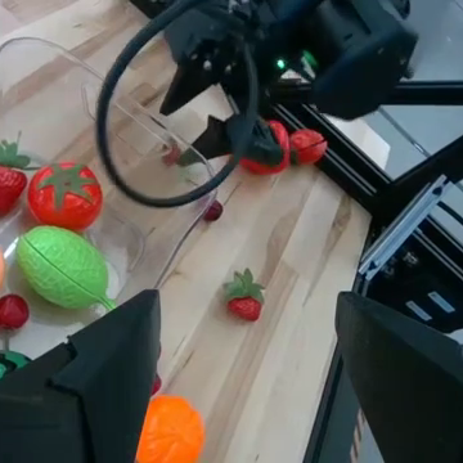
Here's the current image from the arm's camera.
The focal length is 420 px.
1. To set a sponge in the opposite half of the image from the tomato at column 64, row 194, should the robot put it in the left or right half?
right
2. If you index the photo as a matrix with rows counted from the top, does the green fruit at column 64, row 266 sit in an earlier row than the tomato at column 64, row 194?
no
